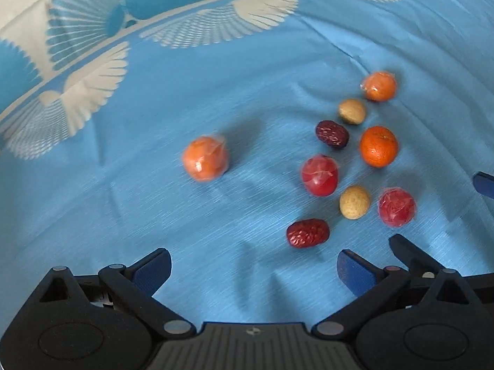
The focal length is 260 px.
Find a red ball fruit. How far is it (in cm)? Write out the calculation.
Position in the image: (320, 172)
Edge pixels: (319, 154), (319, 196)
Size in the image = 196 - 154 = 42 px
True size ≈ 3.2 cm
Depth = focal length * true size / size in the image = 260 * 3.2 / 42 = 19.8 cm
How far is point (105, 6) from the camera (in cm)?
26.6
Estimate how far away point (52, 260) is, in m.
0.200
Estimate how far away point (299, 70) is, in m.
0.267
